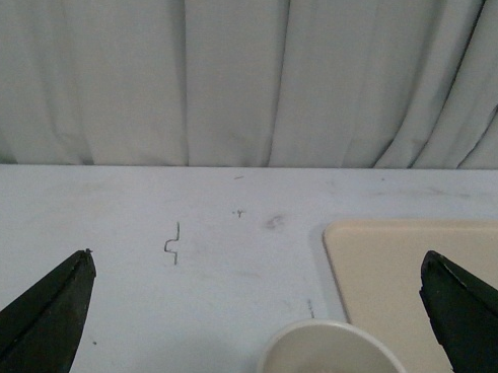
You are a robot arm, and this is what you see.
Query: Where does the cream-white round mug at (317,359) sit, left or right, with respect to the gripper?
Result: right
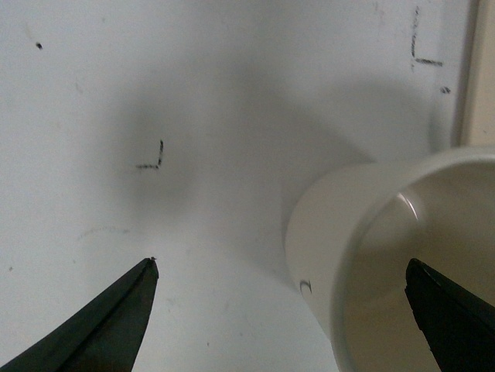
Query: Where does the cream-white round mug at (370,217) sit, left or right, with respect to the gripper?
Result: right
